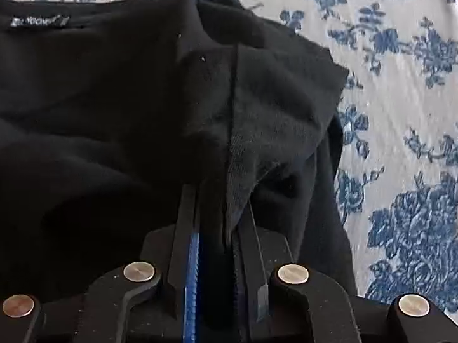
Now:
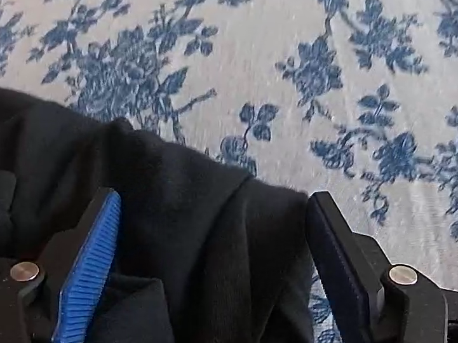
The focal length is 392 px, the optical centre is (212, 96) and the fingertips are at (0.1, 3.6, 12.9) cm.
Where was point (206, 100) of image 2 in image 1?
[256, 8]
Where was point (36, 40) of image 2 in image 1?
out of view
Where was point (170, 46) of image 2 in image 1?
out of view
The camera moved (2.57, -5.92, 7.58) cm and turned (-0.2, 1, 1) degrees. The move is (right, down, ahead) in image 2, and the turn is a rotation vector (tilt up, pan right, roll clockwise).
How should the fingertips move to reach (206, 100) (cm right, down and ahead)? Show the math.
In image 1: (256, 8)
Lens distortion: small
With the camera's turn undone = (256, 8) rotated by (0.2, -1, -1) degrees = (248, 6)
Parallax in y = 6 - 100 = -94 px
Pixels from centre = 6 - 96 = -90 px
Depth = (focal length × move down - pixels from centre × move ahead) / parallax = (392 × (-5.92) - (-90) × 7.58) / (-94) = (-2320.64 - (-682.2)) / (-94) = -1638.44 / (-94) = 17.4 cm
Right of the camera = (x - centre x) × depth / focal length = (206 - 212) × 17.4 / 392 = -0.3 cm
Down from the camera = (y - centre y) × depth / focal length = (100 - 96) × 17.4 / 392 = 0.2 cm
Offset = (right, down, depth) - fingertips = (-0.3, 0.2, 17.4) - (0.1, 3.6, 12.9) = (-0.4, -3.4, 4.5) cm
Between the fingers? no
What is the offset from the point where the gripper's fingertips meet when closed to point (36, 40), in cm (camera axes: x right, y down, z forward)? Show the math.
In image 1: out of view, so can't triangulate
Estimated depth ≈ 21.5 cm
Right of the camera ≈ -10.5 cm
Down from the camera ≈ -3.3 cm
Offset = (right, down, depth) - fingertips = (-10.5, -3.3, 21.5) - (0.1, 3.6, 12.9) = (-10.6, -6.9, 8.6) cm
Between the fingers? no
